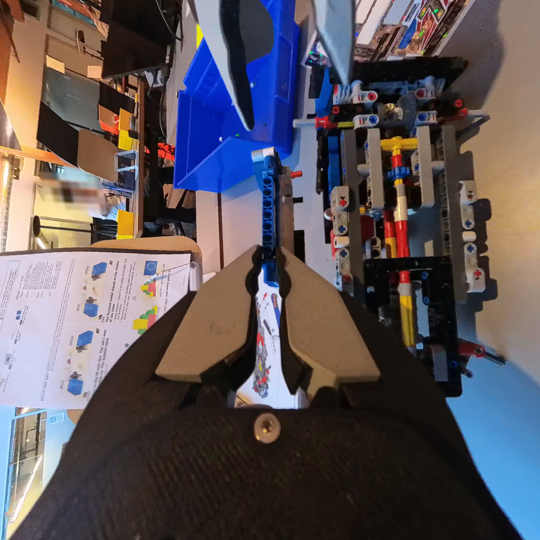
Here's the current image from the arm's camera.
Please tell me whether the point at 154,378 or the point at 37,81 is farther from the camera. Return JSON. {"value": "point at 37,81"}
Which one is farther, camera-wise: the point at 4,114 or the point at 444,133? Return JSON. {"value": "point at 4,114"}
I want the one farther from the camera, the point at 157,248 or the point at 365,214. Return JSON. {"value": "point at 157,248"}
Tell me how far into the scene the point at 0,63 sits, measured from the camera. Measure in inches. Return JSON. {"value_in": 172.5}
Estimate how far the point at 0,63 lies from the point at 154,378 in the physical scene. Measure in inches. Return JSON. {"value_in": 308.8}
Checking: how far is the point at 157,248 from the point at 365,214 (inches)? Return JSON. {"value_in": 17.1}
